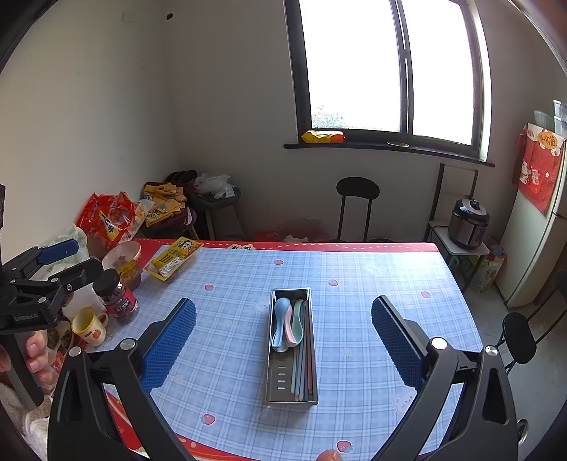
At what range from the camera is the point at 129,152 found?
907mm

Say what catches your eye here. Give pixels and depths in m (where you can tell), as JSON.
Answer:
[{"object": "yellow snack packet", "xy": [175, 258], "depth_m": 0.655}, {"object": "blue spoon", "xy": [281, 319], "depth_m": 0.463}, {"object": "bowl", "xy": [122, 255], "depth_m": 0.727}, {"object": "dark-lidded jar", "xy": [117, 296], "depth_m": 0.444}, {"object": "pale green spoon", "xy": [298, 321], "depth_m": 0.458}, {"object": "yellow mug", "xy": [89, 326]}]

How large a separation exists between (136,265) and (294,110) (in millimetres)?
1136

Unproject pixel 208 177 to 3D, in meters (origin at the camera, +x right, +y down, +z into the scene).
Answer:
(-0.454, -0.365, 1.264)

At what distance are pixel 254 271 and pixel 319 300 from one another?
21.7cm

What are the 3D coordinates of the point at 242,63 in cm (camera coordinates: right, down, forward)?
(-23.7, -103.1, 98.2)

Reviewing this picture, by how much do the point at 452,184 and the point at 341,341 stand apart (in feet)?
4.694

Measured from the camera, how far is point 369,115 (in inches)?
46.14

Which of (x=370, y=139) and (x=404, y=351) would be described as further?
(x=370, y=139)

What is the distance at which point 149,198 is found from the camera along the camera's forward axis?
3.402 feet

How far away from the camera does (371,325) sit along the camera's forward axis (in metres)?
0.447

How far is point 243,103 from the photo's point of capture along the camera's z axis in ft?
3.704

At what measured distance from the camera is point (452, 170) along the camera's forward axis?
111.0 centimetres

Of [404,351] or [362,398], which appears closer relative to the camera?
[404,351]

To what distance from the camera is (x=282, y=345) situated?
0.410m

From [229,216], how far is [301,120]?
82.3 cm

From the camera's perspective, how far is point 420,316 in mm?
436

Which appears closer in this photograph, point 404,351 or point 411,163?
point 404,351
